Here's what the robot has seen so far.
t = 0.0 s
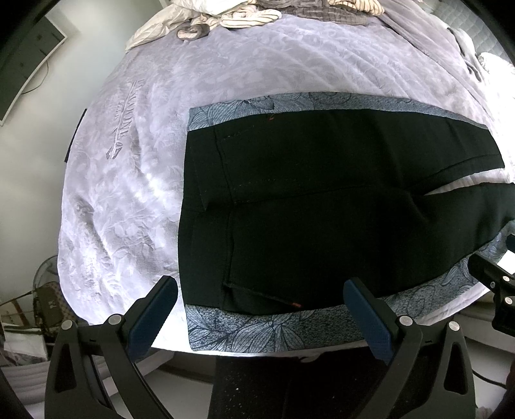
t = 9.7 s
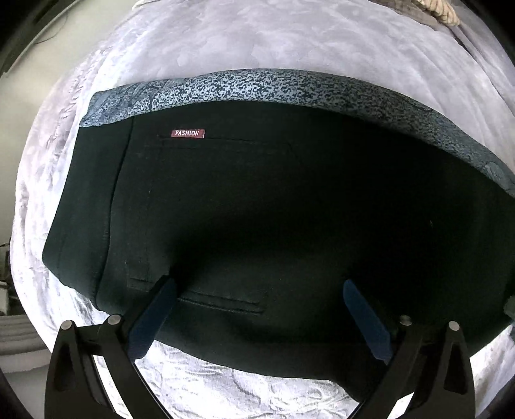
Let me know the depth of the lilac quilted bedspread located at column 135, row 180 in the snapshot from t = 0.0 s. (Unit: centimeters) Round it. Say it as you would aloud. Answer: twenty-five centimetres
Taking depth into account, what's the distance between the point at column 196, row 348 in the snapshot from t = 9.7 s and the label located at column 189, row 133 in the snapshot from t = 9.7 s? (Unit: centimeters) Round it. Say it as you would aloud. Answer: fourteen centimetres
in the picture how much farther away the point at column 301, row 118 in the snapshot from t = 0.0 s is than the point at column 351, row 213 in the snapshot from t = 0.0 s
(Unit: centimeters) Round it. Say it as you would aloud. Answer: five centimetres
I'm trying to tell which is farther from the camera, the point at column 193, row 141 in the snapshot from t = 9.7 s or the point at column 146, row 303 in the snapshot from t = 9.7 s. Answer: the point at column 193, row 141 in the snapshot from t = 9.7 s
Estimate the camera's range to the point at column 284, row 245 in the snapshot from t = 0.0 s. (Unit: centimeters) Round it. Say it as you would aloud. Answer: nineteen centimetres
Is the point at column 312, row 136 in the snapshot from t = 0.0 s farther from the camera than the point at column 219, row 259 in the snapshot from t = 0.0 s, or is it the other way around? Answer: the point at column 312, row 136 in the snapshot from t = 0.0 s
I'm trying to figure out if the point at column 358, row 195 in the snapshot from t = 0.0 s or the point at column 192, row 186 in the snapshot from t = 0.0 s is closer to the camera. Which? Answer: the point at column 358, row 195 in the snapshot from t = 0.0 s
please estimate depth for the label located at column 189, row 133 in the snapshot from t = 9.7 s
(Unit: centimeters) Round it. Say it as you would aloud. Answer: twelve centimetres
